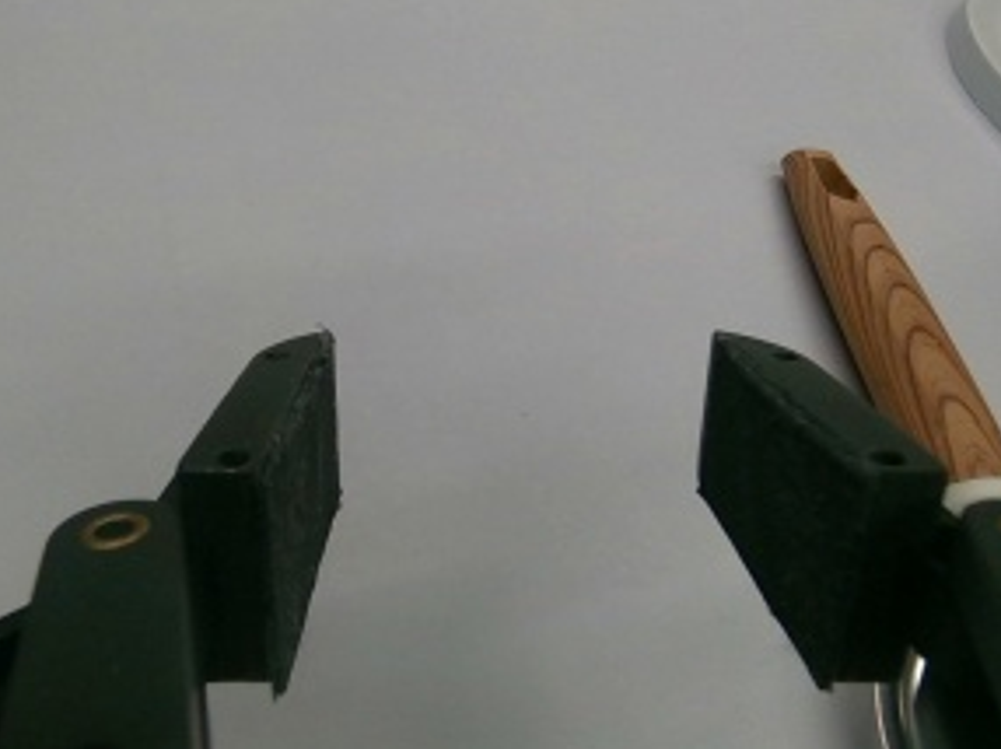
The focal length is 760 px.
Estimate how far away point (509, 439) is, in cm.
16.9
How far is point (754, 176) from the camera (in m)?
0.237
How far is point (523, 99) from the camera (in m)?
0.251
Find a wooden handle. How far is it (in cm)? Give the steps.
Pixel: (901, 320)
Edge pixels: (848, 350), (931, 305)
Size in pixels = √((931 - 848)² + (350 - 305)²) = 94 px
Physical size ≈ 2.1 cm
Depth = focal length · physical size / size in pixels = 760 · 2.1 / 94 = 17.0 cm
